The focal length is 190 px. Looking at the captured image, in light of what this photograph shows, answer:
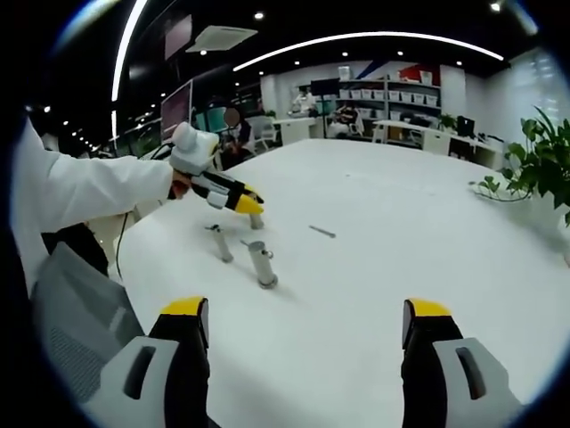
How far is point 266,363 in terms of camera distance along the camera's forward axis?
146mm

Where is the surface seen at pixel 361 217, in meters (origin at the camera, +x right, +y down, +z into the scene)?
(0.124, -0.002, 0.349)

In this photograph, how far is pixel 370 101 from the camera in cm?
437.0

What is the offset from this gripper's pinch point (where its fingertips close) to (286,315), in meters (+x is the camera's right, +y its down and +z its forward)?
(-0.016, 0.049, 0.070)

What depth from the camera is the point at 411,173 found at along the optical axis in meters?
0.534

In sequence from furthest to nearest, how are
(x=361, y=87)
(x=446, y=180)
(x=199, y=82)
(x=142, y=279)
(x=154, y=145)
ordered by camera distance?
(x=361, y=87) → (x=154, y=145) → (x=199, y=82) → (x=446, y=180) → (x=142, y=279)

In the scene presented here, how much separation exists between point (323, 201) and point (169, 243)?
1.159 feet

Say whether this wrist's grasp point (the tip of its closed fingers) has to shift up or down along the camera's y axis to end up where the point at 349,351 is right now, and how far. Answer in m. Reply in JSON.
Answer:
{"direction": "down", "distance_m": 0.072}

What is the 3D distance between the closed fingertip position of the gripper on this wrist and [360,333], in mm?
95

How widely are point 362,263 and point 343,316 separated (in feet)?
0.290

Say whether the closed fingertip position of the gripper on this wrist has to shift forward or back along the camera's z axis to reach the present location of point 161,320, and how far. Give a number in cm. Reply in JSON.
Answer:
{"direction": "back", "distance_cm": 3.6}

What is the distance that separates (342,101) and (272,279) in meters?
5.980

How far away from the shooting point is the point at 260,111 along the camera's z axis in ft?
17.344

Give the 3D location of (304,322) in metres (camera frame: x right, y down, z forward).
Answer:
(0.008, 0.115, 0.186)

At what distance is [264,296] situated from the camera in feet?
0.725

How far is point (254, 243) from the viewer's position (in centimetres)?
21.0

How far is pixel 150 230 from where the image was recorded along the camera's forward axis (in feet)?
1.272

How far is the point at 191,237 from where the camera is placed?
34.5 centimetres

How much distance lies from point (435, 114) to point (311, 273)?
567.0cm

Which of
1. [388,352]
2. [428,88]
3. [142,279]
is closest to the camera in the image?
[388,352]

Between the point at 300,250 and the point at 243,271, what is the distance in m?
0.093

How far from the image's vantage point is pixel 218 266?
0.892 feet

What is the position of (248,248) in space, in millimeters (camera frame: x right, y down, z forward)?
(-54, 34, 206)

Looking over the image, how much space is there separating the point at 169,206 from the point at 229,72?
5.805 ft

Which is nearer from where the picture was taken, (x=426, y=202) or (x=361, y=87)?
(x=426, y=202)

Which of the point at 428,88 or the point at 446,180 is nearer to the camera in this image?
the point at 446,180

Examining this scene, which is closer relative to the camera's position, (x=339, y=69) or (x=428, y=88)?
(x=428, y=88)
